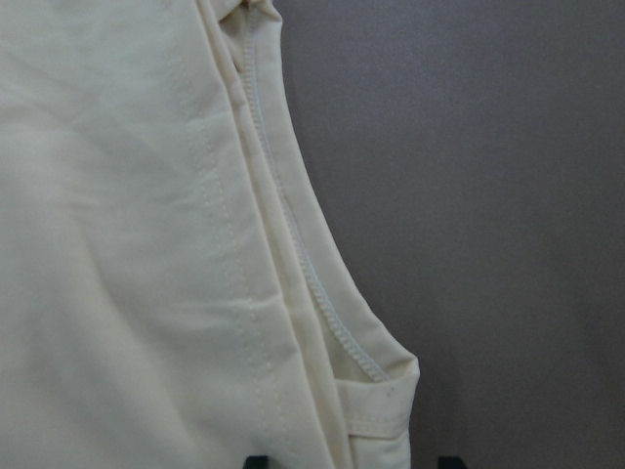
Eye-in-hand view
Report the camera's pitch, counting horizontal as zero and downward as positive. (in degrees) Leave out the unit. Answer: 77
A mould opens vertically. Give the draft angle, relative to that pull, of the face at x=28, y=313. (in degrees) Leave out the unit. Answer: 88
